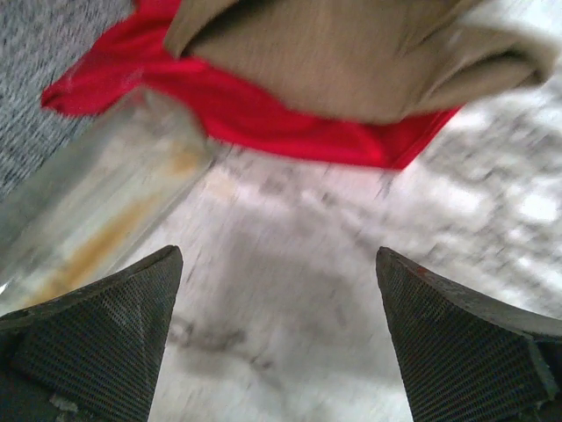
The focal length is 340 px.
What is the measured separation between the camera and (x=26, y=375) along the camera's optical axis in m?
0.062

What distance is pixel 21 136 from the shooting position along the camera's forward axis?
271 millimetres

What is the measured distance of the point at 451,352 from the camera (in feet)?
0.271

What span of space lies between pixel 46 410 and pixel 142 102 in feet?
0.616

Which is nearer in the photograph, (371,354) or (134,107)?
(371,354)

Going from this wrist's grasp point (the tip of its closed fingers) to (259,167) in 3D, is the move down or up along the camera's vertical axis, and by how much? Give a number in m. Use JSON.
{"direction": "up", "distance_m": 0.048}

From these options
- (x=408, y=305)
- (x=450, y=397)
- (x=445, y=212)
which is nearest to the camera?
(x=450, y=397)

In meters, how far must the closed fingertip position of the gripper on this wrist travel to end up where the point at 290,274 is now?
0.048

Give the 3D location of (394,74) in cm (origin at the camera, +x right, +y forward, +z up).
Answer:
(8.1, 24.3, 9.8)

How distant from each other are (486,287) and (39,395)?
188 millimetres

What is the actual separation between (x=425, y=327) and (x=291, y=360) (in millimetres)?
90

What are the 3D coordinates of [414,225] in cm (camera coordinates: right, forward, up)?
(7.7, 19.9, -0.8)

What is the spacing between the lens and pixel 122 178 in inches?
9.41

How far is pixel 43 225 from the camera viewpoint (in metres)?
0.228

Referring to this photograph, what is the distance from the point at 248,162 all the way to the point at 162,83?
7.5 cm

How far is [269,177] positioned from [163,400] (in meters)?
0.141

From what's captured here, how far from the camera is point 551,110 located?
22.8cm

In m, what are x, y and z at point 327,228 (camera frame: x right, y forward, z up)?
(0.028, 0.205, -0.009)

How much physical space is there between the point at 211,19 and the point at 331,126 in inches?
3.91

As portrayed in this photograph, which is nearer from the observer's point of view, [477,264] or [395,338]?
[395,338]

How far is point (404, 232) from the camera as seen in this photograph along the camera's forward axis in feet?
0.647

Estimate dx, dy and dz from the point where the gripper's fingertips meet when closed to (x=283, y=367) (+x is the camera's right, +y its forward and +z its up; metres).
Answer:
(0.007, 0.020, -0.059)

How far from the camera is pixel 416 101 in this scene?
22.3 centimetres

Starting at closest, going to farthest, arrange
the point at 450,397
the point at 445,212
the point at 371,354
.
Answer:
1. the point at 450,397
2. the point at 371,354
3. the point at 445,212

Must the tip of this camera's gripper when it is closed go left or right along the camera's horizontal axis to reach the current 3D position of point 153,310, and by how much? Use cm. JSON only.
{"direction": "left", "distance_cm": 3.8}

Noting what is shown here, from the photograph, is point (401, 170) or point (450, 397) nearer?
point (450, 397)

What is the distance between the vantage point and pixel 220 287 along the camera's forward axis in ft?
0.639
